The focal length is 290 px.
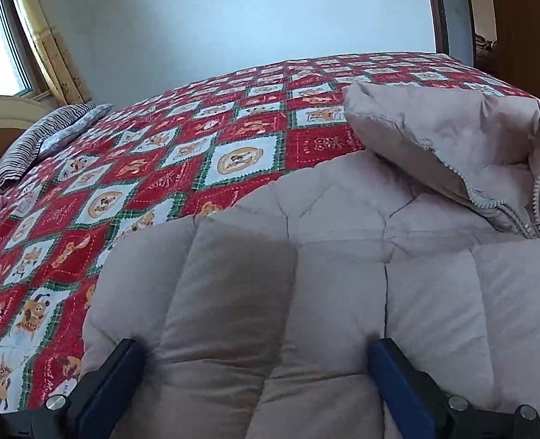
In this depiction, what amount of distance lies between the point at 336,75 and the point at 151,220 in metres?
0.595

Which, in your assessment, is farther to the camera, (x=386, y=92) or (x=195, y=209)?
(x=195, y=209)

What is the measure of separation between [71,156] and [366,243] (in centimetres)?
83.5

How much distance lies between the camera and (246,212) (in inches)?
7.04

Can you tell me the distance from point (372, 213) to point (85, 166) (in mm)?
566

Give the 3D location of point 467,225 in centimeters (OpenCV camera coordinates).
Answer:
(11.7, -0.1, 14.3)

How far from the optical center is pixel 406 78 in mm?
537

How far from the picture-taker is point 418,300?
10.7cm

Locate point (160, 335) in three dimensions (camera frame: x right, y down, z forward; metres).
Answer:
(-0.042, 0.044, 0.099)

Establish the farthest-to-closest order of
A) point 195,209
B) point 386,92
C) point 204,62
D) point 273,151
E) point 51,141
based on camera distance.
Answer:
point 204,62, point 51,141, point 273,151, point 195,209, point 386,92

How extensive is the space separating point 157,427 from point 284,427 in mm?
44

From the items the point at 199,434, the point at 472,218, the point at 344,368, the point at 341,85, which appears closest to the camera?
the point at 199,434

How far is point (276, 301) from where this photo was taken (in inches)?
4.44

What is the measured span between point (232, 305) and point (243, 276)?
0.045 ft

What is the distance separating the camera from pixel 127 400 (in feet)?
0.248

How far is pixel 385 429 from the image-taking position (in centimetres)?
7.2

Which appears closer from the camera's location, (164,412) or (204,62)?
(164,412)

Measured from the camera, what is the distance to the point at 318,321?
108 mm

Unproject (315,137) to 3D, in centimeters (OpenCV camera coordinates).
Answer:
(5.0, -9.0, 30.7)

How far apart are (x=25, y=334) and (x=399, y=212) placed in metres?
0.311

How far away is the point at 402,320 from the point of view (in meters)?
0.104

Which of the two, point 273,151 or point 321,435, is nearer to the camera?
point 321,435

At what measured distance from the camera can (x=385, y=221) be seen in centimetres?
15.4
